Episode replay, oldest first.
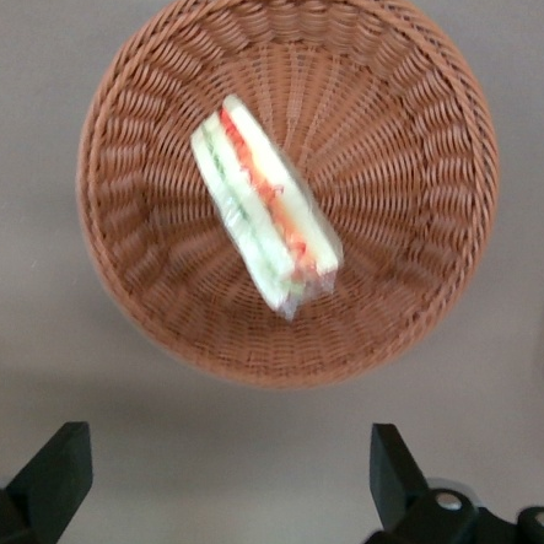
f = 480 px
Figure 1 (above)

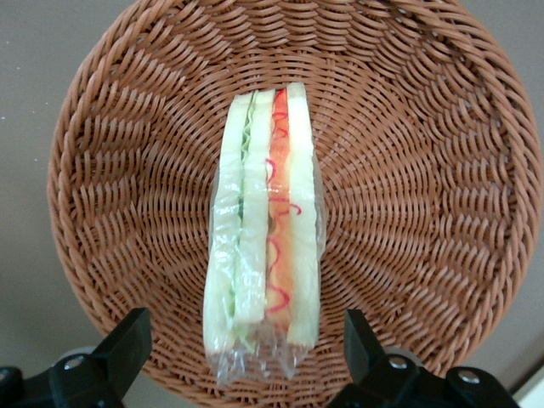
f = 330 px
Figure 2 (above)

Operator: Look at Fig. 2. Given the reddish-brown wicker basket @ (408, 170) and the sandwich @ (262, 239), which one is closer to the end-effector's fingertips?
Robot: sandwich
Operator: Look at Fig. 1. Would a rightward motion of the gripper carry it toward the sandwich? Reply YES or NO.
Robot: YES.
